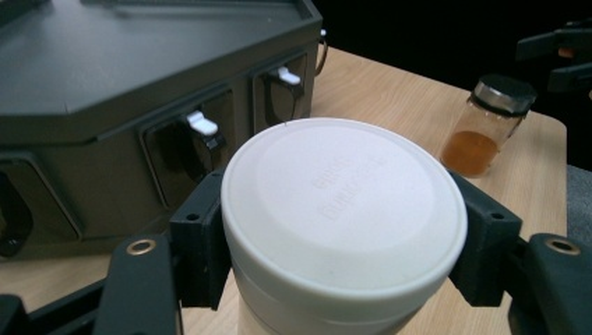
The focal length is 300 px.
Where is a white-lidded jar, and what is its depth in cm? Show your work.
Position in the image: (342, 222)
Edges: (224, 226), (467, 226)
Size in pixels = 467 − 224 = 243 px
Physical size ≈ 5.6 cm
Depth = focal length × physical size ÷ size in pixels = 300 × 5.6 ÷ 243 = 6.9 cm
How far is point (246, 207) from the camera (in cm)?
7.0
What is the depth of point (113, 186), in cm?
20.3
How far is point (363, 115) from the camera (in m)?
0.45
